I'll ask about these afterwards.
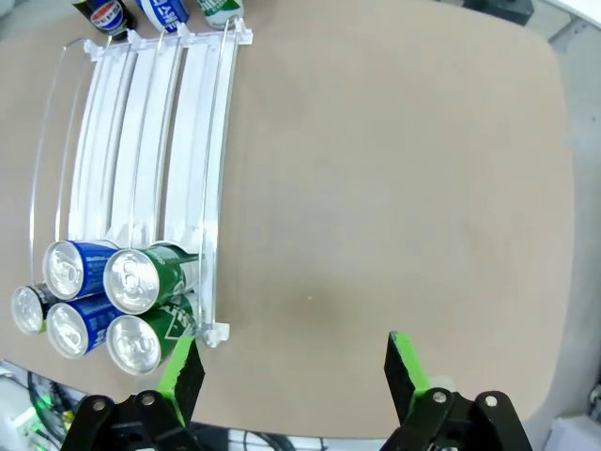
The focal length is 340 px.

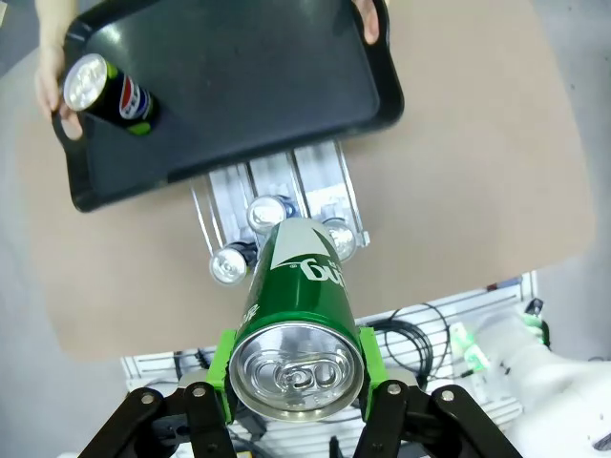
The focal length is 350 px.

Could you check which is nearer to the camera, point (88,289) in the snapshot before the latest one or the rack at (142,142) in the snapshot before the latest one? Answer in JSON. {"estimate": "point (88,289) in the snapshot before the latest one"}
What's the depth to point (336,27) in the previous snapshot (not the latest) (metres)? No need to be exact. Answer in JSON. {"estimate_m": 0.38}
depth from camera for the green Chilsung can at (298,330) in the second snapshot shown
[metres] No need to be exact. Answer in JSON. {"estimate_m": 0.11}
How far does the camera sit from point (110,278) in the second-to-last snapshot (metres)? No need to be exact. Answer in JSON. {"estimate_m": 0.24}
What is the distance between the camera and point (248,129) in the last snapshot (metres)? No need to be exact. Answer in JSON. {"estimate_m": 0.40}
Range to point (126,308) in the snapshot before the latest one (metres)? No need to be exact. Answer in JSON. {"estimate_m": 0.24}
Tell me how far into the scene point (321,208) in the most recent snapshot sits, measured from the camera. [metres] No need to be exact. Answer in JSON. {"estimate_m": 0.55}
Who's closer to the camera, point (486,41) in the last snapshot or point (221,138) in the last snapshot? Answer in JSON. {"estimate": "point (221,138) in the last snapshot"}
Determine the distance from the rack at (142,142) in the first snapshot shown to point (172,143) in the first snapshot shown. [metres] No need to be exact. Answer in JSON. {"estimate_m": 0.04}
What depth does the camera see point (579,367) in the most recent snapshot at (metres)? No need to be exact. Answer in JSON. {"estimate_m": 0.40}
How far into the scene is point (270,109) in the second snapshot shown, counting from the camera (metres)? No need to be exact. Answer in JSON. {"estimate_m": 0.40}
